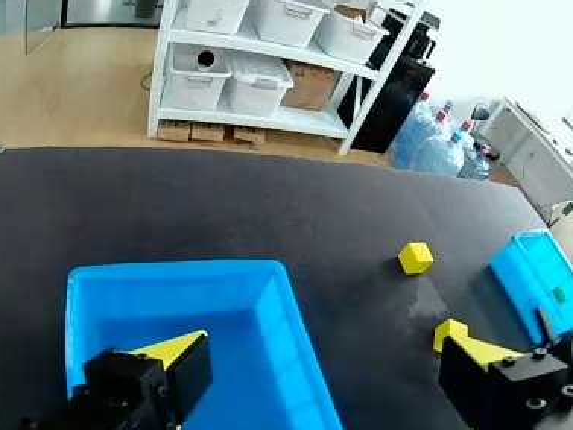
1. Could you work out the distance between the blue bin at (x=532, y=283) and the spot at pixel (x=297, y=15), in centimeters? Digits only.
134.8
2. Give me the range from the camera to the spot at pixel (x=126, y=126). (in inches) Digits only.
59.4
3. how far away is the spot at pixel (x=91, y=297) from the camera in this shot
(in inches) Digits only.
8.4
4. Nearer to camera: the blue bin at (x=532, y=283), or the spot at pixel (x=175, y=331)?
spot at pixel (x=175, y=331)
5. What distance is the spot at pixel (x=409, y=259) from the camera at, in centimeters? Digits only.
38.2
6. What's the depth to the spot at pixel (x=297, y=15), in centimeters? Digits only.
122.4
